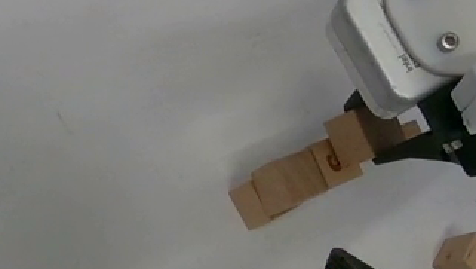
If the plain block near (291,180) and the wood block near (466,259) swapped places, on which side of the plain block near (291,180) would the wood block near (466,259) then be in the image, left or right? left
Which is horizontally closer to the left edge of the image, the plain block near (291,180) or the wood block near (466,259)? the plain block
